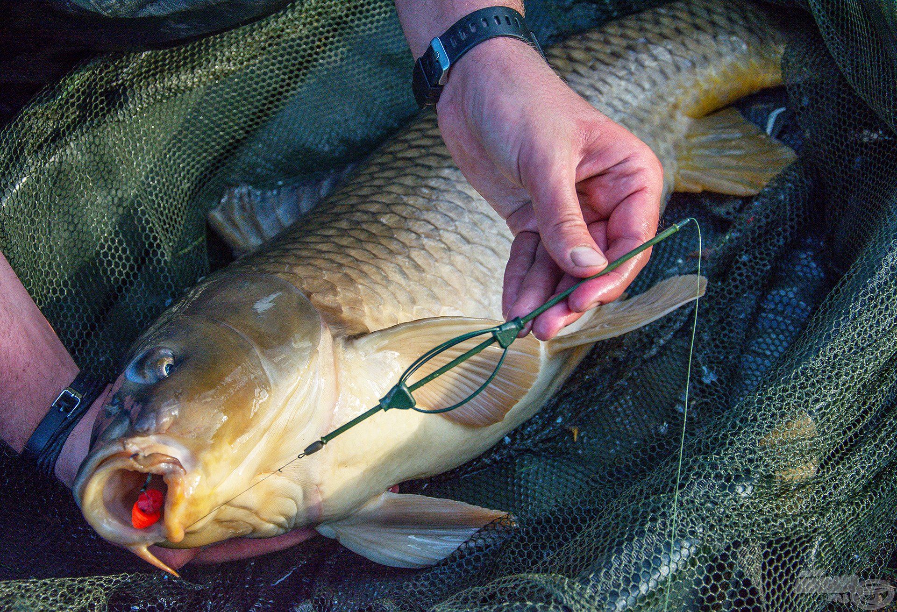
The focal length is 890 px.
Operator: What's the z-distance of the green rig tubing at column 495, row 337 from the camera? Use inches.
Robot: 14.9in
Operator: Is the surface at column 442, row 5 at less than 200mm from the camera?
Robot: No
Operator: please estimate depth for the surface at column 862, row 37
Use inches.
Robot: 20.7in
